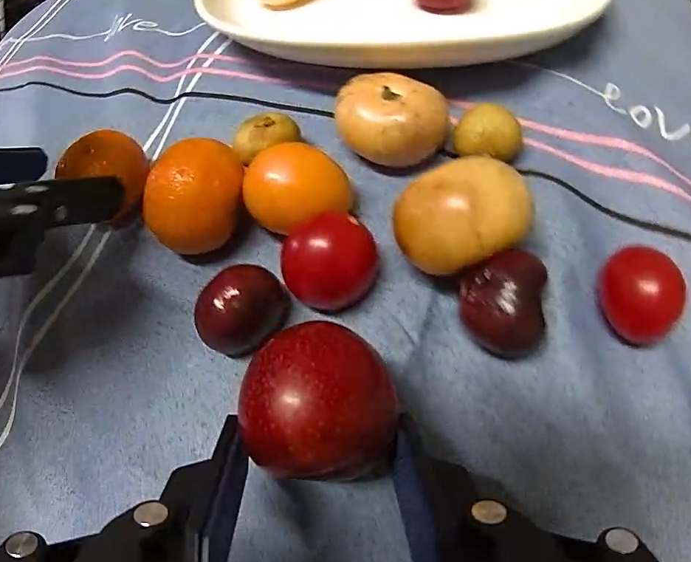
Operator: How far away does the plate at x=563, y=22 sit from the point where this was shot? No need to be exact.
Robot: Roughly 6 inches from the viewpoint.
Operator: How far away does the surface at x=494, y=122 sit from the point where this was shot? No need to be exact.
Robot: Roughly 6 inches from the viewpoint.
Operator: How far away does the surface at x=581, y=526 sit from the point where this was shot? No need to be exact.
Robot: Roughly 4 inches from the viewpoint.
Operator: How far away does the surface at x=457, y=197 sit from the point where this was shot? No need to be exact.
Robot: Roughly 5 inches from the viewpoint.
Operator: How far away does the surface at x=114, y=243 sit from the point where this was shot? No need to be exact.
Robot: Roughly 8 inches from the viewpoint.
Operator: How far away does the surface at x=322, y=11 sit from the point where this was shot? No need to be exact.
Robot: Roughly 9 inches from the viewpoint.
